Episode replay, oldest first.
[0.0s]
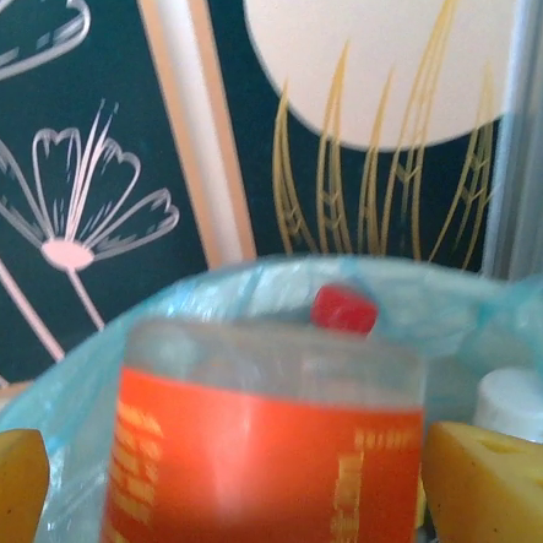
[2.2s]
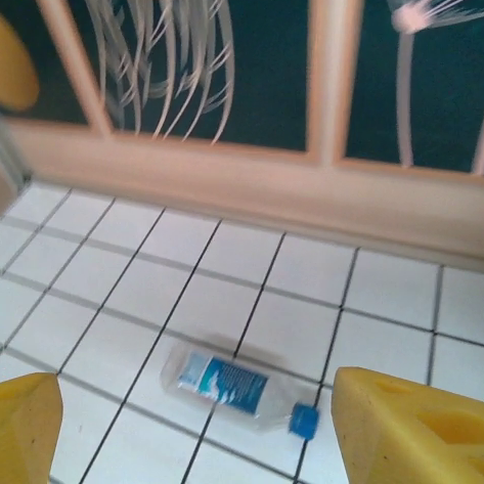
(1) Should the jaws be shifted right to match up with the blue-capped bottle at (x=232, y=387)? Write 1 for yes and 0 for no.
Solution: 1
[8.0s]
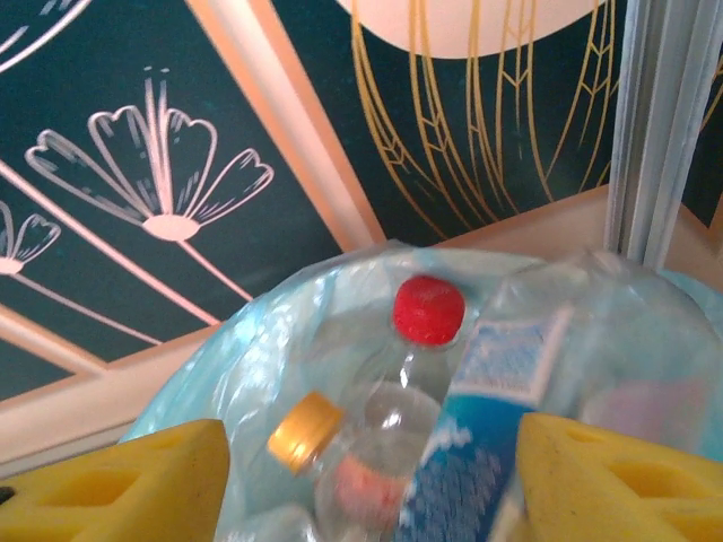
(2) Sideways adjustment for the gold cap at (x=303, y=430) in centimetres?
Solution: Left: 2.4cm
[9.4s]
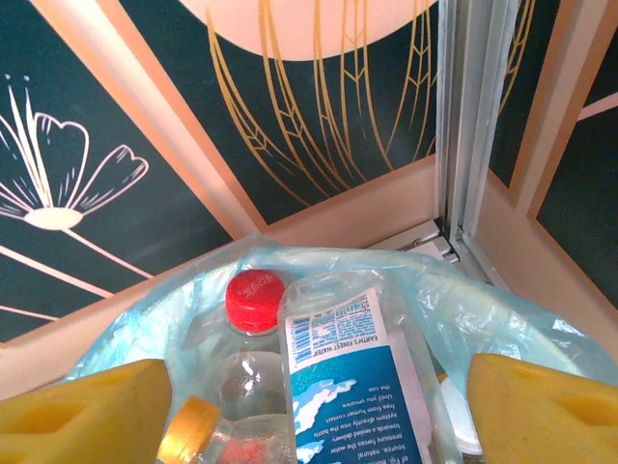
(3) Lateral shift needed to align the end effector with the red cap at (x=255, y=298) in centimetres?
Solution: Left: 2.8cm
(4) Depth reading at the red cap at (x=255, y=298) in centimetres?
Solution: 18.4cm
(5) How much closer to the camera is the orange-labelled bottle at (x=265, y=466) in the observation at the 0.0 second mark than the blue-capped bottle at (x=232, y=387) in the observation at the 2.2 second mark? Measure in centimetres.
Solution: 32.2cm
